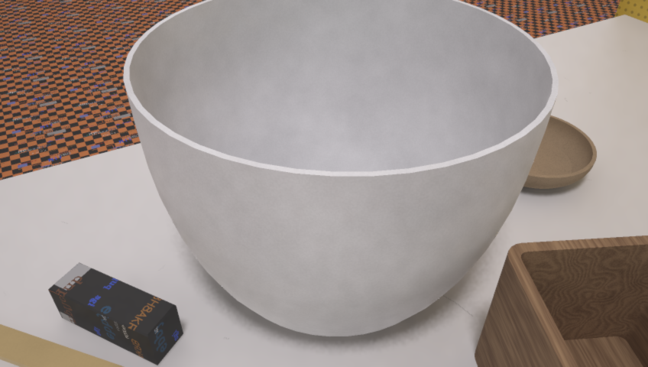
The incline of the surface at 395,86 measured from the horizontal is 80 deg.
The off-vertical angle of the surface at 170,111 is 6 deg.
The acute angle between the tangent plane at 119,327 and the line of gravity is 1 deg.
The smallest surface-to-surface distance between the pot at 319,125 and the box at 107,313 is 2.2 cm.
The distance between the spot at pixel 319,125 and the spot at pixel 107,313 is 18.7 cm.
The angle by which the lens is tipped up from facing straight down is 51 deg.
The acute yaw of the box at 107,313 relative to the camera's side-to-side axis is 26 deg.
